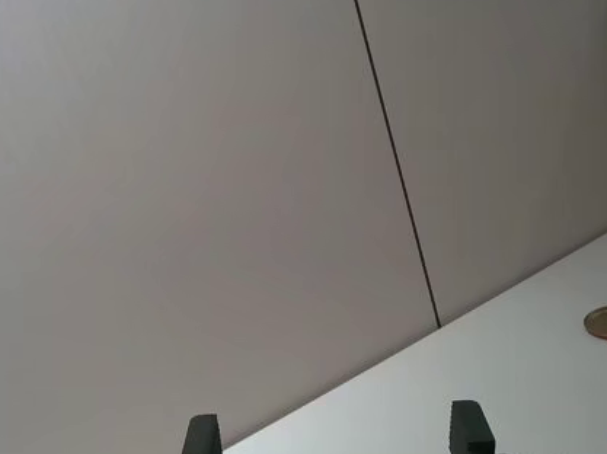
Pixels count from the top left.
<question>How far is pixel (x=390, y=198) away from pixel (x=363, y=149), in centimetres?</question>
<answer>6.9 cm.</answer>
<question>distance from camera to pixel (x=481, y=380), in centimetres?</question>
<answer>58.0 cm.</answer>
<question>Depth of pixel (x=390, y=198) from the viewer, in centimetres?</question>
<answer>67.4 cm.</answer>
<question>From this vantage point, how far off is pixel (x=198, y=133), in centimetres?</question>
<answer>56.4 cm.</answer>
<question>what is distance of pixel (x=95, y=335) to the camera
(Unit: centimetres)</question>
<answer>54.0 cm.</answer>
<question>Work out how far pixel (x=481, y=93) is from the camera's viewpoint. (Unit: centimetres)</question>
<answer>72.1 cm.</answer>
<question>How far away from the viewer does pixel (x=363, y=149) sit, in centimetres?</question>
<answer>65.0 cm.</answer>
